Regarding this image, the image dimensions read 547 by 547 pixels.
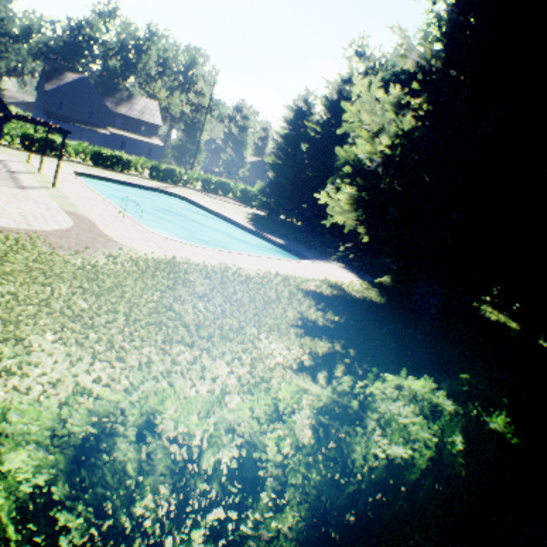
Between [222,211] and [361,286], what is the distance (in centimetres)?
1702

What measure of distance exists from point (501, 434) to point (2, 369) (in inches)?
279

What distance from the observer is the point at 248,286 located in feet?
51.1

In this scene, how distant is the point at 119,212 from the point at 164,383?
15.3 metres

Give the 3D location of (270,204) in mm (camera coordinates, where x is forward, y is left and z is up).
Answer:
(43262, 341, 6794)

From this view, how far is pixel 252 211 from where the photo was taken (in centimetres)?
4293

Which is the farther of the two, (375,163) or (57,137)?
(57,137)

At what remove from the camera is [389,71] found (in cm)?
5164

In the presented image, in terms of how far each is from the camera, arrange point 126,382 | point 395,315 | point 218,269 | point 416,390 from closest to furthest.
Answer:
point 416,390 < point 126,382 < point 218,269 < point 395,315

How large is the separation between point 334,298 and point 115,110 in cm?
7046

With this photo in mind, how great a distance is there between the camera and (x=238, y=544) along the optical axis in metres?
3.87

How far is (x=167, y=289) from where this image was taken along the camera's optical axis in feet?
41.8

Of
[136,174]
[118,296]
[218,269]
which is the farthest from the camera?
[136,174]

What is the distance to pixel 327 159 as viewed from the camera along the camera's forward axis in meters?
36.9

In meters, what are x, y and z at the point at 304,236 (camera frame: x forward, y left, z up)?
(35.04, -2.30, 2.95)

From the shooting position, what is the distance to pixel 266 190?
41719 mm

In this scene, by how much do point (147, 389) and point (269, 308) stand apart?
6.79 meters

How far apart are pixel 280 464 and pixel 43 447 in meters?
1.89

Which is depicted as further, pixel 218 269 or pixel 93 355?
pixel 218 269

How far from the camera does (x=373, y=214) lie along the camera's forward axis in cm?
1770

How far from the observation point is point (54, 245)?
533 inches

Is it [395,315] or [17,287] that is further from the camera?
[395,315]

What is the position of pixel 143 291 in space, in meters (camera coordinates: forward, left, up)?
(11.86, 3.46, -0.46)
